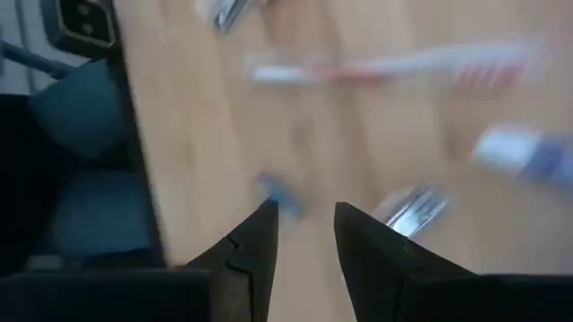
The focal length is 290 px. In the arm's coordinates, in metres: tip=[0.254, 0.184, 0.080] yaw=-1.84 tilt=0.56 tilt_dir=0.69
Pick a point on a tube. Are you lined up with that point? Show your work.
Tube: at (518, 156)
Going straight down, the gripper lands at: (363, 186)
Gap right in the picture ≈ 0.077 m
Gap up in the picture ≈ 0.021 m
Picture right, in the arm's axes = (cos(yaw), sin(yaw)) = (cos(-1.84), sin(-1.84)) = (-0.266, -0.964)
Picture up, in the arm's axes = (-sin(yaw), cos(yaw)) = (0.964, -0.266)
Move = gap right * picture right + gap up * picture up = 0.077 * (-0.266, -0.964) + 0.021 * (0.964, -0.266) = (0.000, -0.080) m
Target = tip + move = (0.254, 0.184) + (0.000, -0.080) = (0.254, 0.104) m
Distance to move = sqrt(0.000^2 + (-0.080)^2) = 0.080 m
Lined up (within 0.02 m)? 0.080 >= 0.02, so no
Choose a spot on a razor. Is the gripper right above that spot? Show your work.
Razor: at (278, 193)
Going straight down, the gripper lands at: (363, 186)
Gap right in the picture ≈ -0.060 m
Gap up in the picture ≈ -0.008 m
Picture right, in the arm's axes = (cos(yaw), sin(yaw)) = (cos(-1.84), sin(-1.84)) = (-0.266, -0.964)
Picture up, in the arm's axes = (-sin(yaw), cos(yaw)) = (0.964, -0.266)
Move = gap right * picture right + gap up * picture up = -0.060 * (-0.266, -0.964) + (-0.008) * (0.964, -0.266) = (0.008, 0.060) m
Target = tip + move = (0.254, 0.184) + (0.008, 0.060) = (0.262, 0.244) m
Distance to move = sqrt(0.008^2 + 0.060^2) = 0.061 m
Lined up (within 0.02 m)? 0.061 >= 0.02, so no
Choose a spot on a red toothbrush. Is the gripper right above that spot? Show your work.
Red toothbrush: at (385, 66)
Going straight down, the gripper lands at: (363, 186)
Gap right in the picture ≈ 0.012 m
Gap up in the picture ≈ 0.075 m
Picture right, in the arm's axes = (cos(yaw), sin(yaw)) = (cos(-1.84), sin(-1.84)) = (-0.266, -0.964)
Picture up, in the arm's axes = (-sin(yaw), cos(yaw)) = (0.964, -0.266)
Move = gap right * picture right + gap up * picture up = 0.012 * (-0.266, -0.964) + 0.075 * (0.964, -0.266) = (0.069, -0.032) m
Target = tip + move = (0.254, 0.184) + (0.069, -0.032) = (0.323, 0.152) m
Distance to move = sqrt(0.069^2 + (-0.032)^2) = 0.076 m
Lined up (within 0.02 m)? 0.076 >= 0.02, so no
